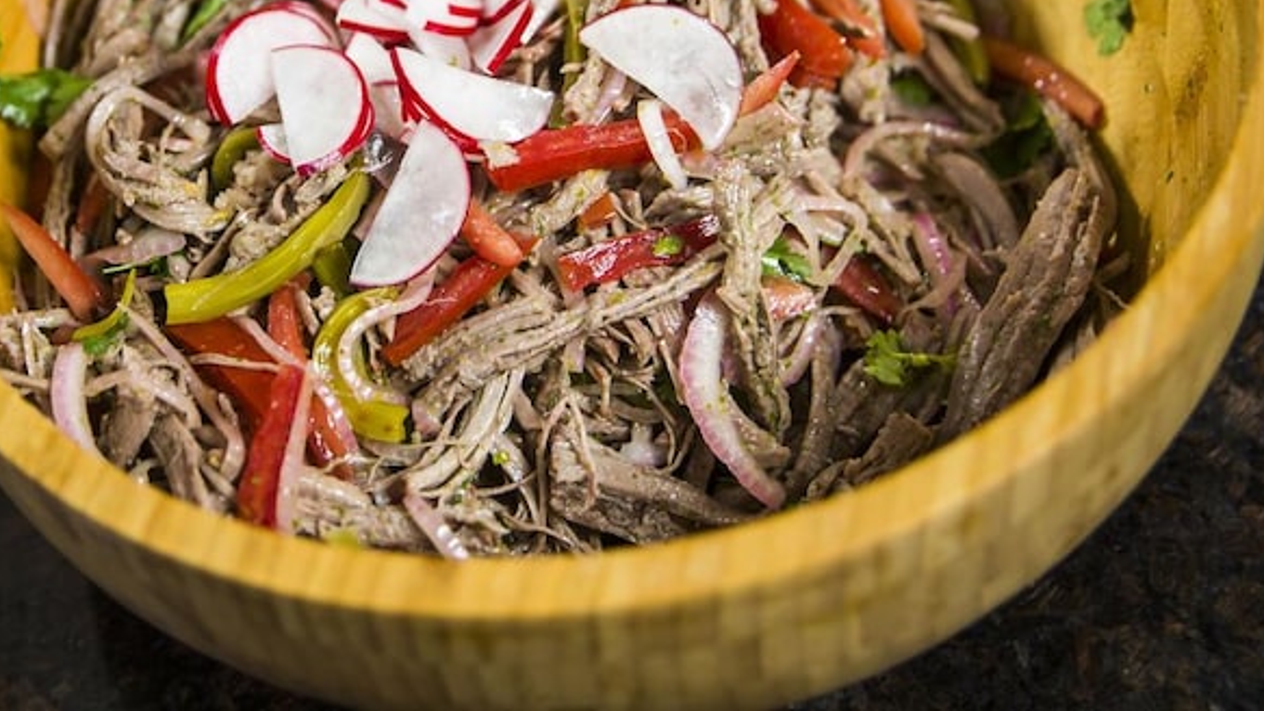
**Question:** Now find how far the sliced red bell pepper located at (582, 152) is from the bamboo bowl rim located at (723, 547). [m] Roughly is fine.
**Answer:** Estimated: 0.14 m.

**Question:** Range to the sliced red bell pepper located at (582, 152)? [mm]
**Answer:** 588 mm or so.

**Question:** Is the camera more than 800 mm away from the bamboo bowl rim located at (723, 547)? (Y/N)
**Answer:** N

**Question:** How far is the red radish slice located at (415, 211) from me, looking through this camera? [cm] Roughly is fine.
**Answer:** Depth: 58 cm.

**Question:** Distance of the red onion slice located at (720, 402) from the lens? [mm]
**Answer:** 565 mm or so.

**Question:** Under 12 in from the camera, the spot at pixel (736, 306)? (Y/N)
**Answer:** N

